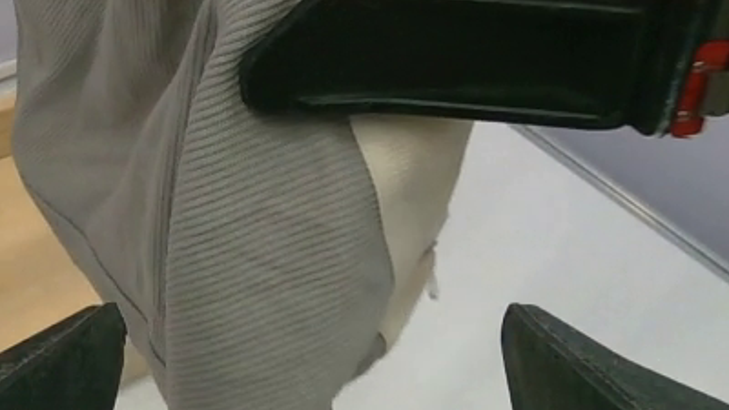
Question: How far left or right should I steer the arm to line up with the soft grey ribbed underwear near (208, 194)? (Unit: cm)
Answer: 2.1 to the left

